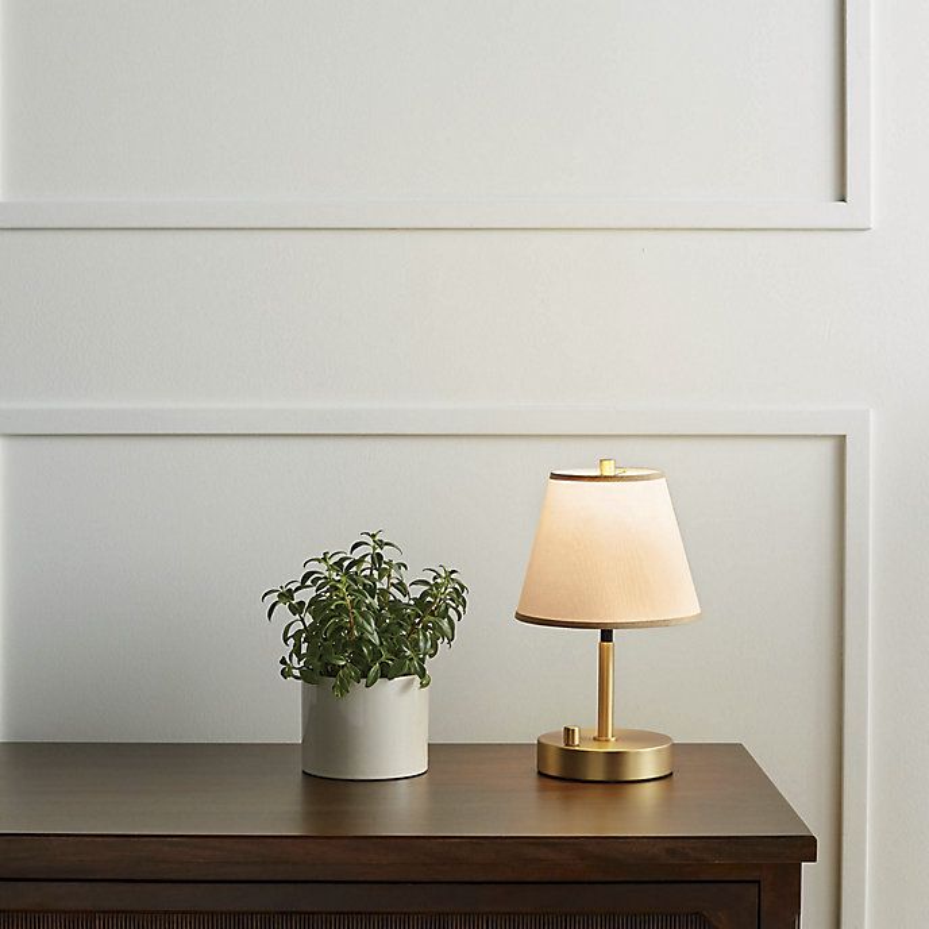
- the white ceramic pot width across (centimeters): 12
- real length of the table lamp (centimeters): 30
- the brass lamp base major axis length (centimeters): 13
